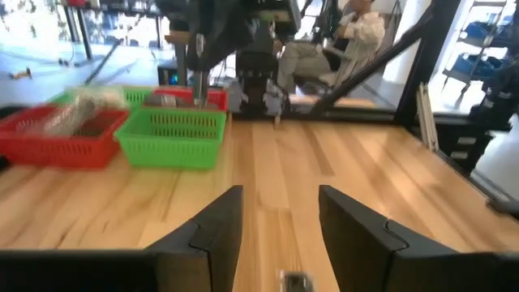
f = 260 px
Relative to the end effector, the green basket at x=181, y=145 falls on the left.
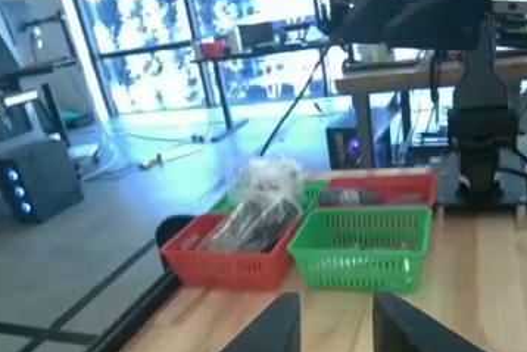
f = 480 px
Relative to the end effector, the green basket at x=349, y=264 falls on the right.
